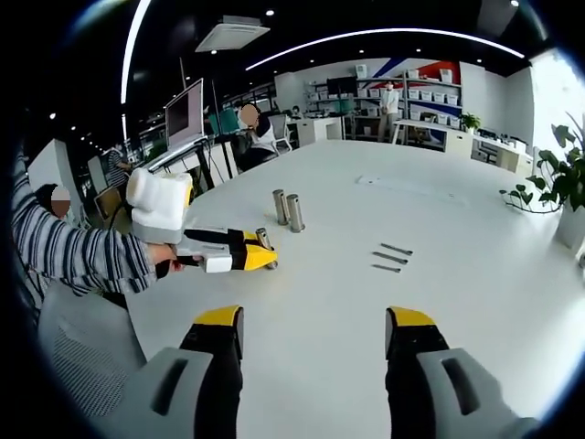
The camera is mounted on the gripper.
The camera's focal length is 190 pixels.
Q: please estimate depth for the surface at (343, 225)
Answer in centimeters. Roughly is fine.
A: 34
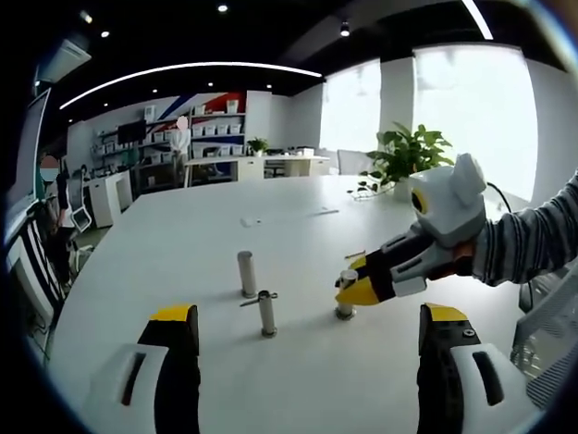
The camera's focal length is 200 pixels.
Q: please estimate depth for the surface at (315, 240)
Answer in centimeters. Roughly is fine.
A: 42
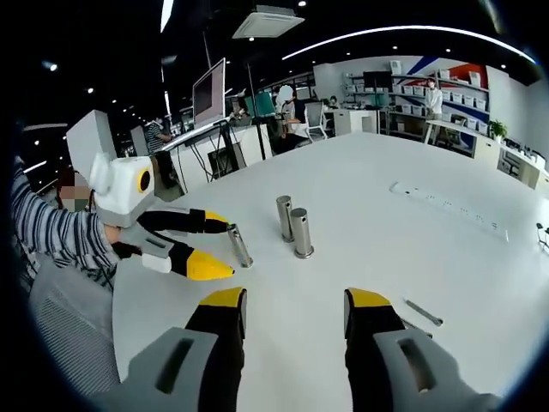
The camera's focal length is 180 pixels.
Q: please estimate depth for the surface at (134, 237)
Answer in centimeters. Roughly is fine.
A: 14
